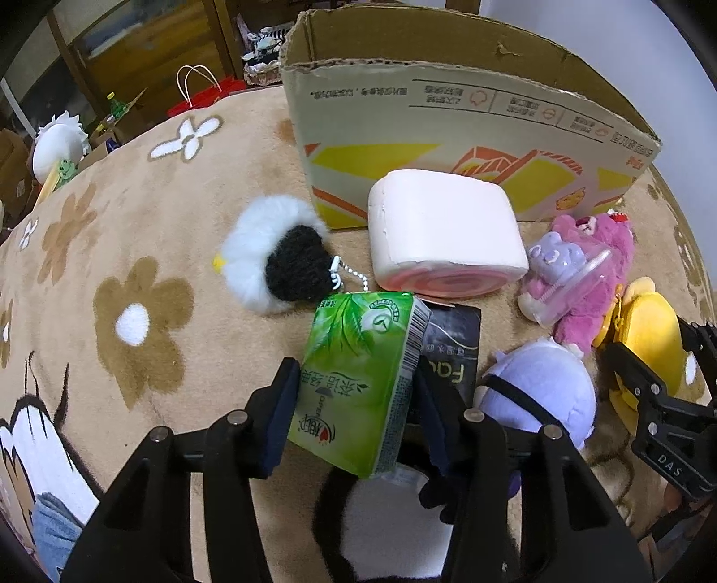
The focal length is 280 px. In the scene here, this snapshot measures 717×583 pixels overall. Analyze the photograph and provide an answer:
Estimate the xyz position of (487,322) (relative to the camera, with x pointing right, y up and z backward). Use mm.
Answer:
(78, -17, -150)

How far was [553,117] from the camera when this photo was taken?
85 mm

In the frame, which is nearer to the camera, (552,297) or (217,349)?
(552,297)

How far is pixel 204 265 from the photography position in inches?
6.69

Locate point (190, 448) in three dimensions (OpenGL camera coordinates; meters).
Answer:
(-0.049, -0.046, -0.062)

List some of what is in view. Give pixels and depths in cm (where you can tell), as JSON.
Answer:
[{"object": "open cardboard box", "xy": [447, 129], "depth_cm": 10.3}, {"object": "pink roll-cake squishy", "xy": [443, 233], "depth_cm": 11.5}, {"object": "green tissue pack", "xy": [358, 380], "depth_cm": 9.8}, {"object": "black pack", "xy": [453, 345], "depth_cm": 12.6}, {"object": "white-and-black fluffy ball", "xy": [273, 259], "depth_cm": 12.0}, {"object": "clear bag", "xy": [559, 269]}]

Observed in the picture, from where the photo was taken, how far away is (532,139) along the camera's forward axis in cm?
10.1

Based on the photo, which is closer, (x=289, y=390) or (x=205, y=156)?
(x=289, y=390)

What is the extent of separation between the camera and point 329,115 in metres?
0.10

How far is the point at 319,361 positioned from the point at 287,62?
0.390ft

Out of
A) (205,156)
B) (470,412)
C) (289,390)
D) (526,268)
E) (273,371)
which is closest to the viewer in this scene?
(470,412)

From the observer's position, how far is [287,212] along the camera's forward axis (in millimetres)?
124

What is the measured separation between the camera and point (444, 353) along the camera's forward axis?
0.12m

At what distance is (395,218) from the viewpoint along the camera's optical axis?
11.8 centimetres

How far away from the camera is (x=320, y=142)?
110 mm

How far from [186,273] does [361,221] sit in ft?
0.41

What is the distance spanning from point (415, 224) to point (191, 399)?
0.16 meters
